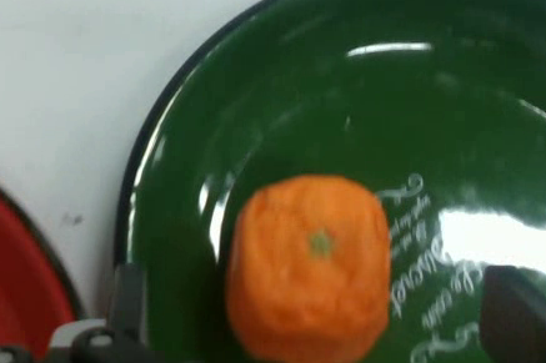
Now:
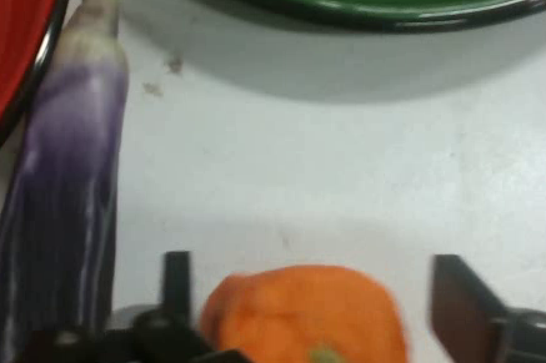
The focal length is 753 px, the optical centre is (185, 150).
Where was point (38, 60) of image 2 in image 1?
out of view
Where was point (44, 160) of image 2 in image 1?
out of view
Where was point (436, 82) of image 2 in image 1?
out of view
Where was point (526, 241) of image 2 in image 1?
out of view
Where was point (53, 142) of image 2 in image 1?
out of view
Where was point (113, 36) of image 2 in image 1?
out of view
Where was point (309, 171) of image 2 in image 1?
out of view
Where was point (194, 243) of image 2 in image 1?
out of view
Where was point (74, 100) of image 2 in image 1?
out of view
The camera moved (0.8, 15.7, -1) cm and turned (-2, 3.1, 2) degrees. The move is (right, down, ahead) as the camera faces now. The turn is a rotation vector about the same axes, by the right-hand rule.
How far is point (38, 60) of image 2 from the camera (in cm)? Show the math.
Match in image 1: out of view, so can't triangulate
Depth ≈ 22.2 cm
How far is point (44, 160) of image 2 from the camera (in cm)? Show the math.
Match in image 1: out of view, so can't triangulate
Depth ≈ 21.5 cm
